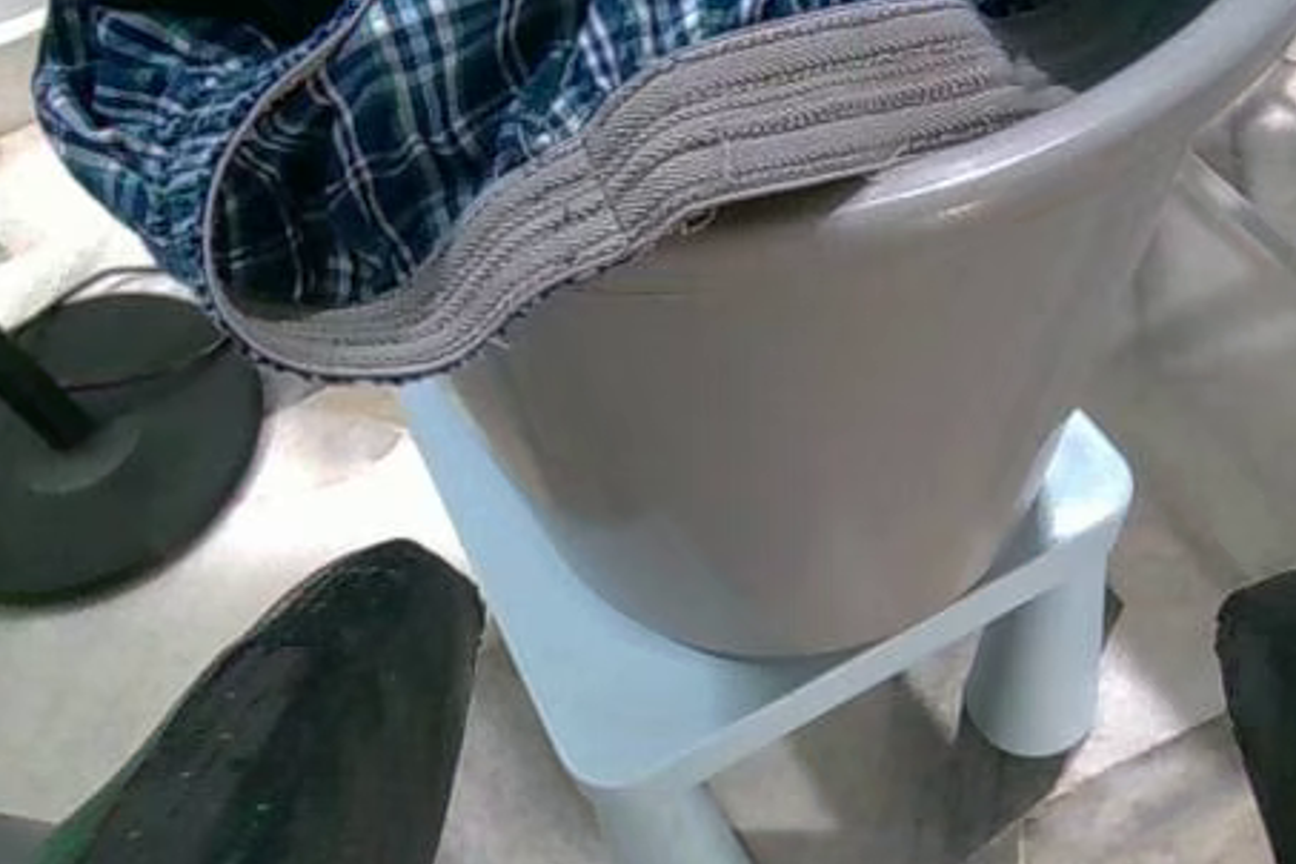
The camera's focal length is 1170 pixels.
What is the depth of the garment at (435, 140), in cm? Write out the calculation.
Actual size ~ 18.5 cm
Opposite edges: (52, 140), (962, 140)
Size in pixels = 962 - 52 = 910 px
Depth = focal length * actual size / size in pixels = 1170 * 18.5 / 910 = 23.8 cm
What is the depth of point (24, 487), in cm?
93.6
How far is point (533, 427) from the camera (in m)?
0.348
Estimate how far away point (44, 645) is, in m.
0.893
